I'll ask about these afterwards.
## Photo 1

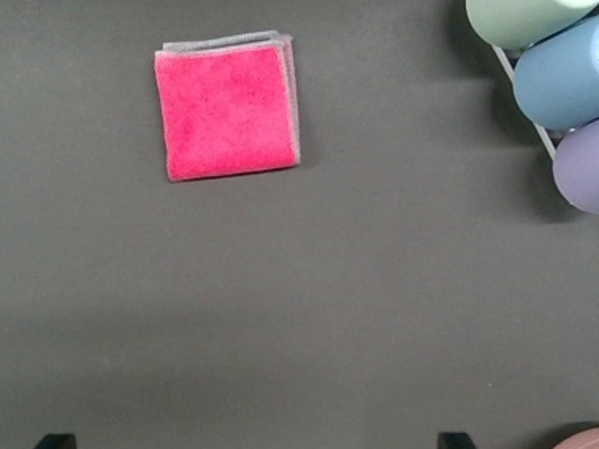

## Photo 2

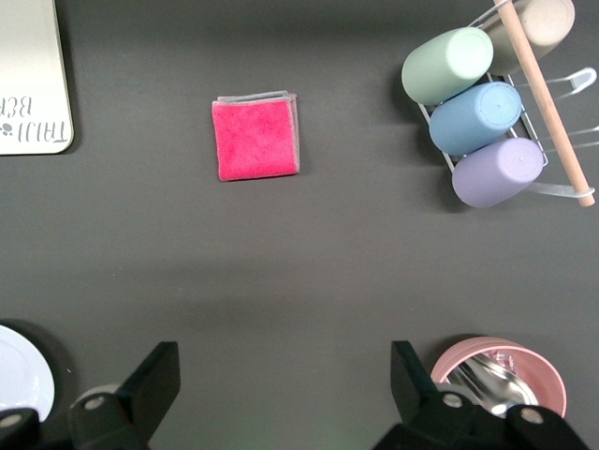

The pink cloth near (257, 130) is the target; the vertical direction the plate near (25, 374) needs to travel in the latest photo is up.
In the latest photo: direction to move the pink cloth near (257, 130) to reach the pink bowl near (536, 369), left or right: right
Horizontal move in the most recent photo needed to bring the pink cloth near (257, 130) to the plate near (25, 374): left.
